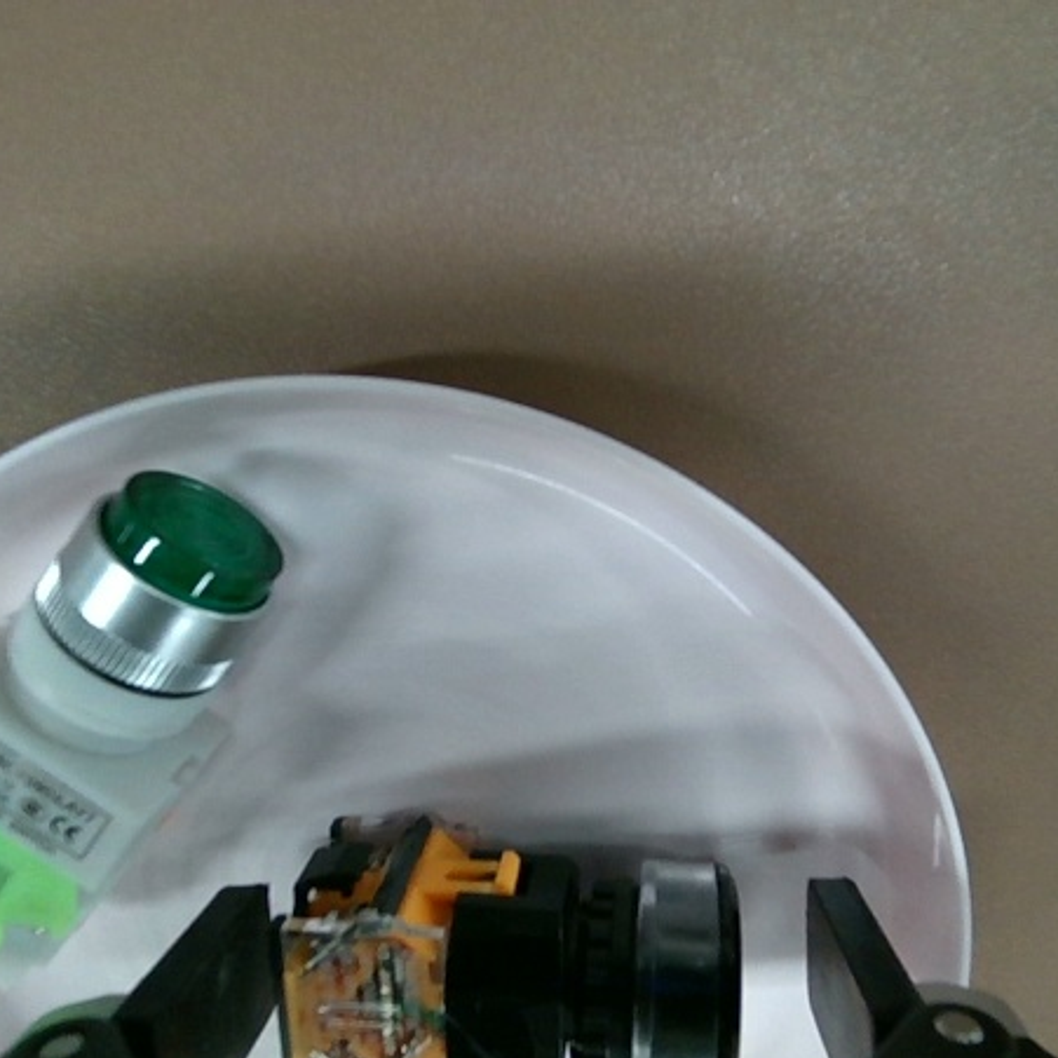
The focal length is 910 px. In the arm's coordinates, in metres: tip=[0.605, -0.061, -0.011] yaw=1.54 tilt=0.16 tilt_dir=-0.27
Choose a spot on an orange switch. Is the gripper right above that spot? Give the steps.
Orange switch: at (512, 986)
Going straight down, the gripper lands at: (538, 897)
Gap right in the image ≈ 0.000 m
Gap up in the image ≈ 0.010 m (measured parallel to the ground, though from here the point appears below the landing spot)
Image right, in the arm's axes = (cos(yaw), sin(yaw)) = (cos(1.54), sin(1.54)) = (0.031, 1.000)
Image up, in the arm's axes = (-sin(yaw), cos(yaw)) = (-1.000, 0.031)
Move = gap right × image right + gap up × image up = 0.000 × (0.031, 1.000) + 0.010 × (-1.000, 0.031) = (-0.010, 0.000) m
New position = tip + move = (0.605, -0.061) + (-0.010, 0.000) = (0.595, -0.061) m
Distance to move = √((-0.010)² + 0.000²) = 0.010 m
Lined up (within 0.02 m)? 0.010 < 0.02, so yes
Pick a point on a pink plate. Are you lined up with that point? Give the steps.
Pink plate: at (618, 611)
Going straight down, the gripper lands at: (538, 897)
Gap right in the image ≈ 0.015 m
Gap up in the image ≈ 0.057 m
Image right, in the arm's axes = (cos(yaw), sin(yaw)) = (cos(1.54), sin(1.54)) = (0.031, 1.000)
Image up, in the arm's axes = (-sin(yaw), cos(yaw)) = (-1.000, 0.031)
Move = gap right × image right + gap up × image up = 0.015 × (0.031, 1.000) + 0.057 × (-1.000, 0.031) = (-0.057, 0.017) m
New position = tip + move = (0.605, -0.061) + (-0.057, 0.017) = (0.548, -0.044) m
Distance to move = √((-0.057)² + 0.017²) = 0.059 m
Lined up (within 0.02 m)? 0.059 ≥ 0.02, so no
